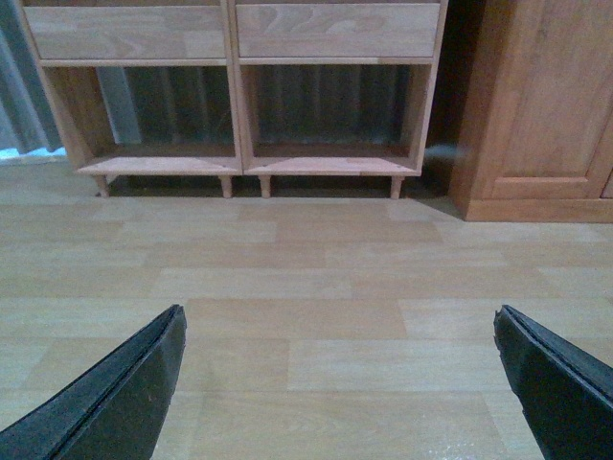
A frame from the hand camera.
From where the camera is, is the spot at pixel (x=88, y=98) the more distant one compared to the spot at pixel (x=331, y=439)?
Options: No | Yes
Yes
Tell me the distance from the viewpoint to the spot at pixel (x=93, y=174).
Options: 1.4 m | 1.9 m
1.4 m
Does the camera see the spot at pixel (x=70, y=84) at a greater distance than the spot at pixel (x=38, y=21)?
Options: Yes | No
Yes
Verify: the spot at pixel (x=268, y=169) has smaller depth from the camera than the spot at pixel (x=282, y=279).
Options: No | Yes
No
